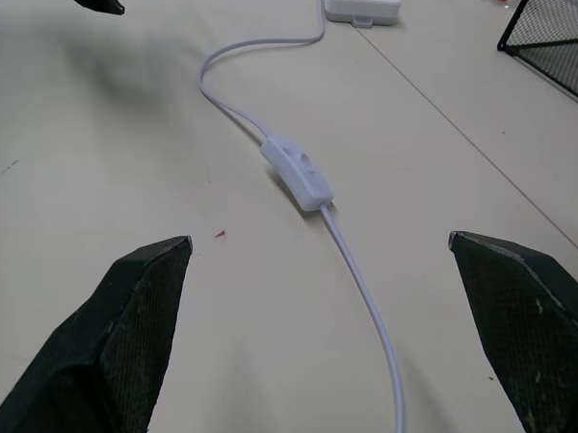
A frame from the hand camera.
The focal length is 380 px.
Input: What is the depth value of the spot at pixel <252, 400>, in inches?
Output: 6.6 inches
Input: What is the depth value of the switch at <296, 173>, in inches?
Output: 9.4 inches
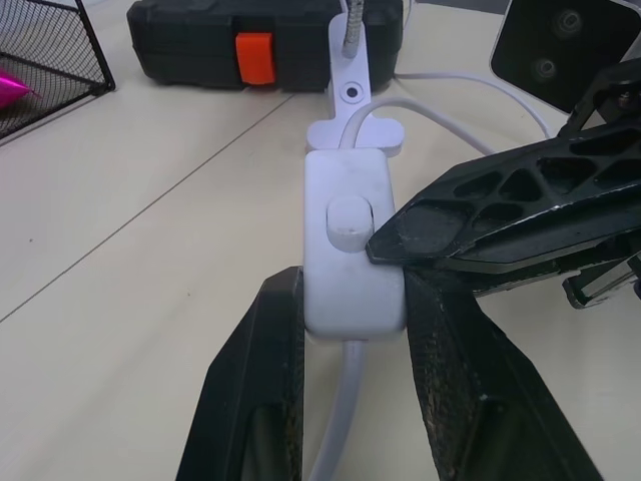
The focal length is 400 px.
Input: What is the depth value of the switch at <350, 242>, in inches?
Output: 3.5 inches
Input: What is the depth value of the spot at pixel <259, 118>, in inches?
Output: 13.3 inches
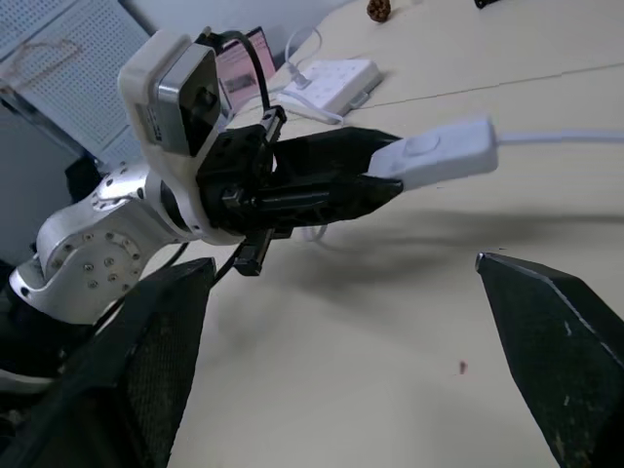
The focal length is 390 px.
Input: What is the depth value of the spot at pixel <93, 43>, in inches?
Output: 37.5 inches
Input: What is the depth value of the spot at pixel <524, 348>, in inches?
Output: 3.2 inches
